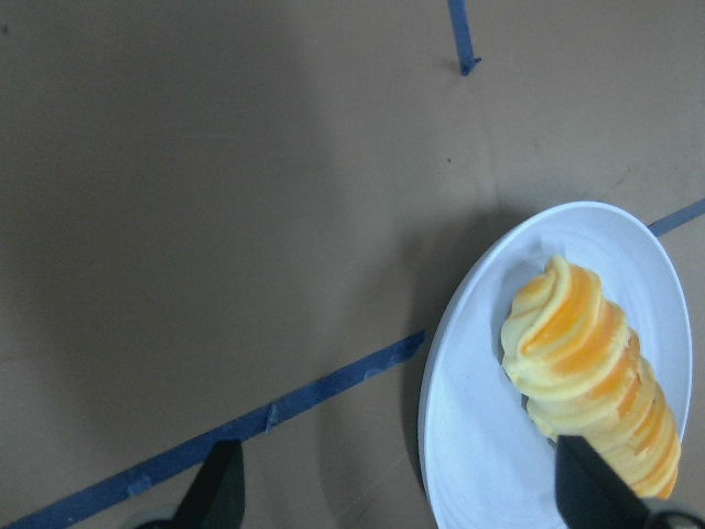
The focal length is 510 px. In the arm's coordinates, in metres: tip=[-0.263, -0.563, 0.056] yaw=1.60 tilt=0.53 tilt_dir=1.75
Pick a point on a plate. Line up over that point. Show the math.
Plate: at (475, 441)
Going straight down, the gripper lands at: (314, 401)
Offset right in the image ~ 0.085 m
Offset up in the image ~ -0.034 m
Image right, in the arm's axes = (cos(yaw), sin(yaw)) = (cos(1.60), sin(1.60)) = (-0.029, 1.000)
Image up, in the arm's axes = (-sin(yaw), cos(yaw)) = (-1.000, -0.029)
Move = offset right * image right + offset up * image up = 0.085 * (-0.029, 1.000) + (-0.034) * (-1.000, -0.029) = (0.032, 0.086) m
Target = tip + move = (-0.263, -0.563) + (0.032, 0.086) = (-0.231, -0.477) m
Distance to move = sqrt(0.032**2 + 0.086**2) = 0.092 m
Lined up already (within 0.02 m)? 0.092 >= 0.02, so no
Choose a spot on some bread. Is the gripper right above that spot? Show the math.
Bread: at (584, 374)
Going straight down, the gripper lands at: (314, 401)
Offset right in the image ~ 0.111 m
Offset up in the image ~ 0.005 m
Image right, in the arm's axes = (cos(yaw), sin(yaw)) = (cos(1.60), sin(1.60)) = (-0.029, 1.000)
Image up, in the arm's axes = (-sin(yaw), cos(yaw)) = (-1.000, -0.029)
Move = offset right * image right + offset up * image up = 0.111 * (-0.029, 1.000) + 0.005 * (-1.000, -0.029) = (-0.008, 0.111) m
Target = tip + move = (-0.263, -0.563) + (-0.008, 0.111) = (-0.271, -0.452) m
Distance to move = sqrt((-0.008)**2 + 0.111**2) = 0.111 m
Lined up (within 0.02 m)? 0.111 >= 0.02, so no
